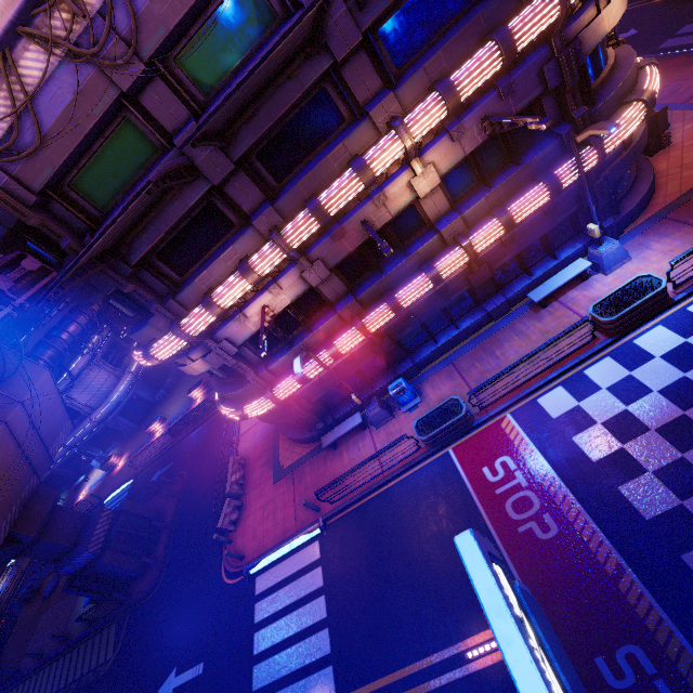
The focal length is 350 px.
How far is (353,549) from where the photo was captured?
540 inches

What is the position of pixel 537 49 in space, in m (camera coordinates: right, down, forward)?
(5.84, -9.08, 10.59)

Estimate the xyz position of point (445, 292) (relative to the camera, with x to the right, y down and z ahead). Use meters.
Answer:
(4.22, -2.28, 14.75)

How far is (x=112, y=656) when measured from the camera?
1875 cm

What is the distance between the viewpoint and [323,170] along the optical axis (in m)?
11.3

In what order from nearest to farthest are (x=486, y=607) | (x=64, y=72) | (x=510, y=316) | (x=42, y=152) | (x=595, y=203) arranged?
(x=486, y=607), (x=64, y=72), (x=42, y=152), (x=595, y=203), (x=510, y=316)

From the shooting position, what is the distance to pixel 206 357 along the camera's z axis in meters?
14.2

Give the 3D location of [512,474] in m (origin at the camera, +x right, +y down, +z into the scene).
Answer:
(5.62, 4.34, 11.72)

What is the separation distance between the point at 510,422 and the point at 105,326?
42.7m

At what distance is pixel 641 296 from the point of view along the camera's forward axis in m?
11.7

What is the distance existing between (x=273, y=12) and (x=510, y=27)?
6503mm

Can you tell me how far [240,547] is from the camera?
17.4 m

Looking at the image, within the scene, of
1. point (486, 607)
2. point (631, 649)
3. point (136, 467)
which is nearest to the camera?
point (486, 607)

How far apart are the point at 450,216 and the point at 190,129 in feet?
29.8

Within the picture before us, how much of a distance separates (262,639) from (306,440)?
27.2ft

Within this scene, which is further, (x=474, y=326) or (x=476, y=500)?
(x=474, y=326)

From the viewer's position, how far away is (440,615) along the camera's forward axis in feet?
34.7

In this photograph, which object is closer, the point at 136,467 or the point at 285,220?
the point at 285,220

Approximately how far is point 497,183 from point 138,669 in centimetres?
2725

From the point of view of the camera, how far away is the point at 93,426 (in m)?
36.1

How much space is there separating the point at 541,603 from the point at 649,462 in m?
4.88

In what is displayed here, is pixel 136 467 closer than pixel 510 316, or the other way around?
pixel 510 316

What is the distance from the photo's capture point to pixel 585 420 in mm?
11336
